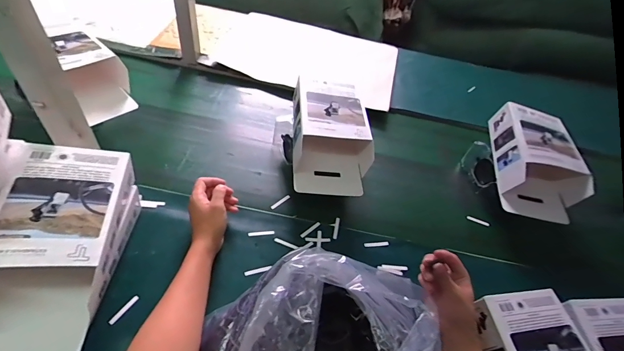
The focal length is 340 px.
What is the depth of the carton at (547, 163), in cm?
69.3
